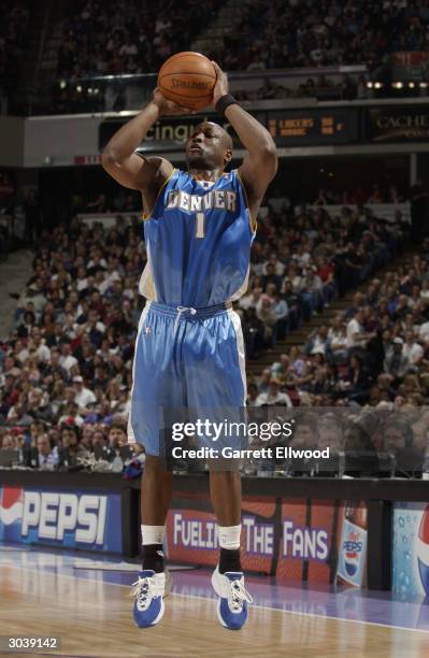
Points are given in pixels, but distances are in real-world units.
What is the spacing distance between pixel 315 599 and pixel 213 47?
1795 cm

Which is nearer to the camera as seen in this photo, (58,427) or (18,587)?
(18,587)

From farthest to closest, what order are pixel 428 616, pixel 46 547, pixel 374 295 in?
pixel 374 295
pixel 46 547
pixel 428 616

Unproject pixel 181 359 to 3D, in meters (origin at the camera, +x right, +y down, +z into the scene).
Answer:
(-0.17, 0.16, 6.00)

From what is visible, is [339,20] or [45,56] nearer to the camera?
[339,20]

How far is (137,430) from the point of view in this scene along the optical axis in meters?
6.02

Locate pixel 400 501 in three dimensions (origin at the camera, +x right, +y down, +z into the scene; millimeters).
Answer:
(1610, 1494, 10242)

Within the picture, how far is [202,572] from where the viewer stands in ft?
37.7

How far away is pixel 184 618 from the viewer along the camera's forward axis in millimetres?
7953

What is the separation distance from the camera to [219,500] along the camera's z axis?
601 centimetres

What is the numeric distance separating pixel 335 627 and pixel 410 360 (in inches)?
303

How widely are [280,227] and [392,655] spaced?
16119mm

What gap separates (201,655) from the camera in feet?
20.4

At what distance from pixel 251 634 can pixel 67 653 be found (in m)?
1.46

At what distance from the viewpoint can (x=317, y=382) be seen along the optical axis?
1520cm

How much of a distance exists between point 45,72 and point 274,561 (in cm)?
1883

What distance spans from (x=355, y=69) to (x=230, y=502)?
1674cm

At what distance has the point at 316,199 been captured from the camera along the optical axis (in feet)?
87.2

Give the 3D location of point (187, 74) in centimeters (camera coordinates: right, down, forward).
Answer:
(-13, -125, 581)

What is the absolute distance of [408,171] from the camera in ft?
85.8

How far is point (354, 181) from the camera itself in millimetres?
26969

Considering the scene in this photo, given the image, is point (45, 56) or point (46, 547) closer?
point (46, 547)

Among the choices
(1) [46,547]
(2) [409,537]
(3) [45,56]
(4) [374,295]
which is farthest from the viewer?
(3) [45,56]
